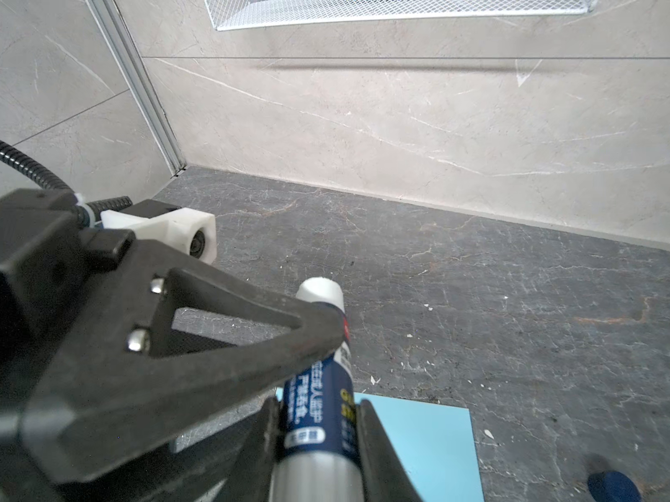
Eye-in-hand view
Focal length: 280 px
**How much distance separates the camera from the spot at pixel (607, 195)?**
approximately 463 millimeters

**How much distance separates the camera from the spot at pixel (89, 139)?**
approximately 571 millimeters

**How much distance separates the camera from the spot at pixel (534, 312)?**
approximately 392 millimeters

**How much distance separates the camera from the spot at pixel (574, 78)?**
approximately 387 millimeters

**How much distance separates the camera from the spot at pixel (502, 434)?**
approximately 303 millimeters

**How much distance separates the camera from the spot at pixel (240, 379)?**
approximately 74 millimeters

